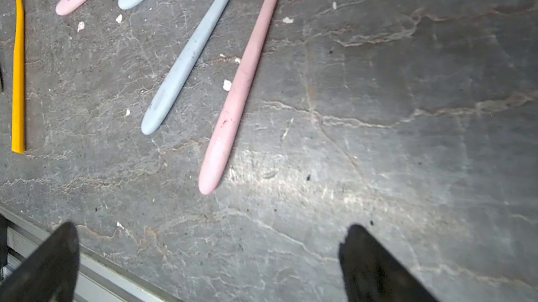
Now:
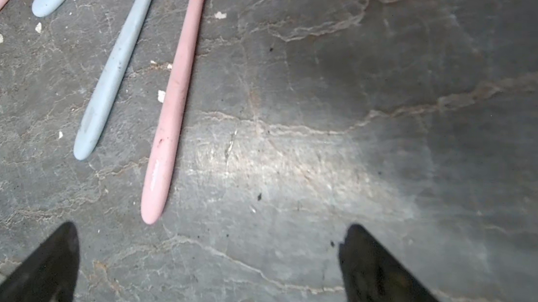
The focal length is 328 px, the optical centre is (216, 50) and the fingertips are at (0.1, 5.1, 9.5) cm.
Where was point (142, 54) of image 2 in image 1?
[213, 48]
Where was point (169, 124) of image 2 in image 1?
[233, 108]
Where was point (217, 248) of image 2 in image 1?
[264, 221]
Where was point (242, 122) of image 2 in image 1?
[299, 111]
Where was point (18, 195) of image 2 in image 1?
[80, 163]
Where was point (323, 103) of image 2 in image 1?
[373, 100]
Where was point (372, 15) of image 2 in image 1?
[423, 30]
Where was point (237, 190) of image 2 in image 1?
[288, 171]
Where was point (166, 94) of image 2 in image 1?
[232, 83]
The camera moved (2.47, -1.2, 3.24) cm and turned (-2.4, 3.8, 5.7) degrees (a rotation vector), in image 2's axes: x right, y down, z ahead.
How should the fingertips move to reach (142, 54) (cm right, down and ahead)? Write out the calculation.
Match in image 1: (213, 48)
Lens distortion: small
Corrected for the turn = (213, 48) rotated by (2.4, -3.8, -5.7) degrees = (190, 36)
Shift in x = 190 - 142 = 48 px
Pixels from centre = 190 - 216 = -26 px
Depth = (focal length × move right - pixels from centre × move ahead) / shift = (328 × 2.47 - (-26) × 3.24) / 48 = (810.16 - (-84.24)) / 48 = 894.4 / 48 = 18.6 cm
Right of the camera = (x - centre x) × depth / focal length = (142 - 216) × 18.6 / 328 = -4.2 cm
Down from the camera = (y - centre y) × depth / focal length = (54 - 50) × 18.6 / 328 = 0.2 cm
Offset = (right, down, depth) - fingertips = (-4.2, 0.2, 18.6) - (0.1, 5.1, 9.5) = (-4.3, -4.9, 9.1) cm
Between the fingers? no
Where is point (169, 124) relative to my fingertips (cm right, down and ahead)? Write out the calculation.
Match in image 1: (233, 108)
Lens distortion: small
Corrected for the turn = (233, 108) rotated by (2.4, -3.8, -5.7) degrees = (216, 93)
Shift in x = 216 - 169 = 47 px
Pixels from centre = 216 - 216 = 0 px
Depth = (focal length × move right - pixels from centre × move ahead) / shift = (328 × 2.47 - 0 × 3.24) / 47 = (810.16 - 0) / 47 = 810.16 / 47 = 17.2 cm
Right of the camera ≈ -2.5 cm
Down from the camera ≈ 3.6 cm
Offset = (right, down, depth) - fingertips = (-2.5, 3.6, 17.2) - (0.1, 5.1, 9.5) = (-2.6, -1.5, 7.7) cm
Between the fingers? no
